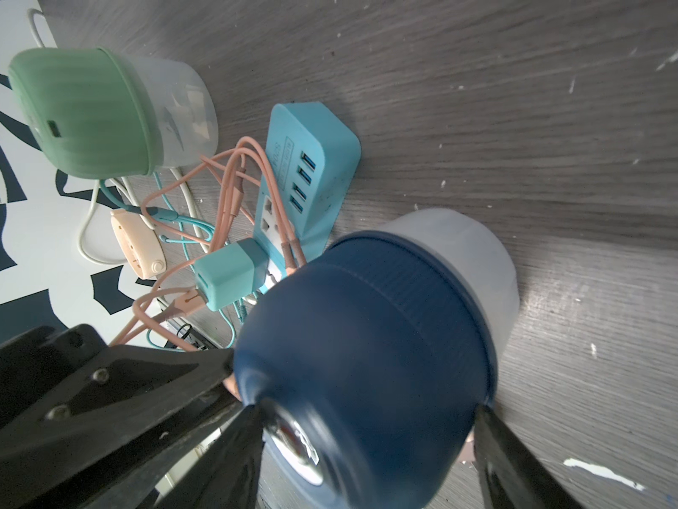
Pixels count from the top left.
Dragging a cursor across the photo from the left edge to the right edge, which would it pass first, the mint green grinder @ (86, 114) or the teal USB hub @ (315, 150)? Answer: the mint green grinder
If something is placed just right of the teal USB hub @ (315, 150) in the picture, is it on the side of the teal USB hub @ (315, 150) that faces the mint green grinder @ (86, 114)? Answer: no
